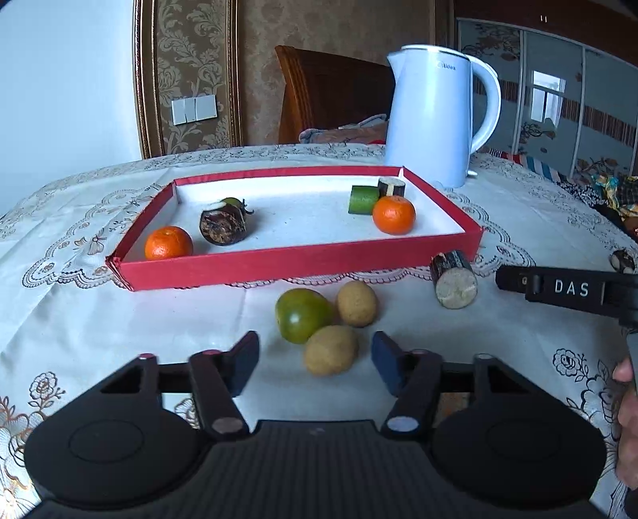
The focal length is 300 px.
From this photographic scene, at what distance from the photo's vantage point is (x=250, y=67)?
1.042 meters

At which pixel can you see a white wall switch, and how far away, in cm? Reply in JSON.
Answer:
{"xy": [191, 109], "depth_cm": 89.9}

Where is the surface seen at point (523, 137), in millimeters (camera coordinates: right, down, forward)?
(2435, -1494, 2624)

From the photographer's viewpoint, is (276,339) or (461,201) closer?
(276,339)

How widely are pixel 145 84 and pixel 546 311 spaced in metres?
1.113

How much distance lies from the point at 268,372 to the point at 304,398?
0.091 feet

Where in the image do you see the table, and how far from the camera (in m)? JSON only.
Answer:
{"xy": [71, 319], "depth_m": 0.186}

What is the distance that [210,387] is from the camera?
0.244 ft

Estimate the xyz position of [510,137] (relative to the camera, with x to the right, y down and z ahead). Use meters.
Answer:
(2.305, -1.519, 2.733)

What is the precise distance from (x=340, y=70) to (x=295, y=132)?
1.621 ft

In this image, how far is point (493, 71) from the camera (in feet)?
1.212

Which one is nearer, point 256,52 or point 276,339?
point 276,339

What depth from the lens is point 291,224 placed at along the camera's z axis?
12.42 inches

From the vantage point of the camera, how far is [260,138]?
124.2 cm

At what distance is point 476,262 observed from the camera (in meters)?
0.262

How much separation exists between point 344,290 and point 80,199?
1.782 ft

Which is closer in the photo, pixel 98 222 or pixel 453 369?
pixel 453 369

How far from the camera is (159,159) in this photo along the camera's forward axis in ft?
2.066

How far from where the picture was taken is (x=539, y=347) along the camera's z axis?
0.166m
